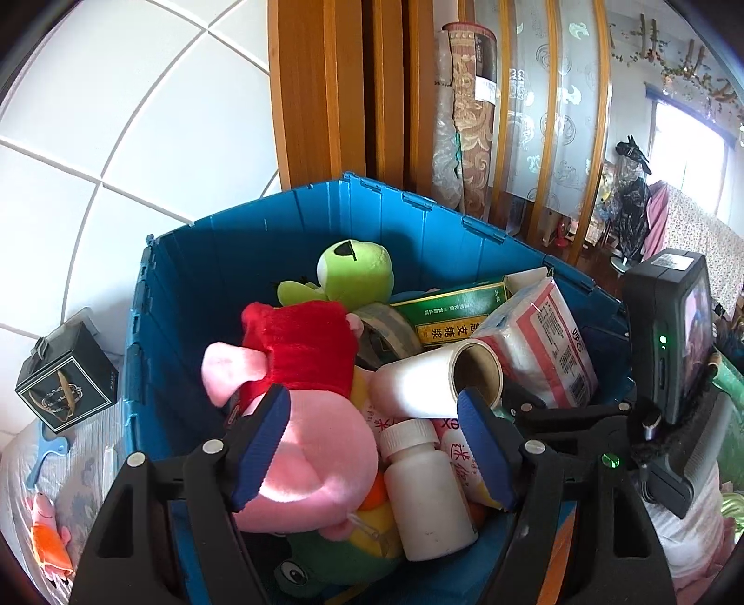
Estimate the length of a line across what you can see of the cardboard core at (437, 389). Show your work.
True size ≈ 4.4 cm
Opposite edges: (425, 351), (446, 419)
Size in the image = √((446 − 425)² + (419 − 351)²) = 71 px
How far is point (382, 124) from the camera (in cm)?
62.9
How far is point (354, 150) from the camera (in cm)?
61.3
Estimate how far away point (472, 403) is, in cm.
9.6
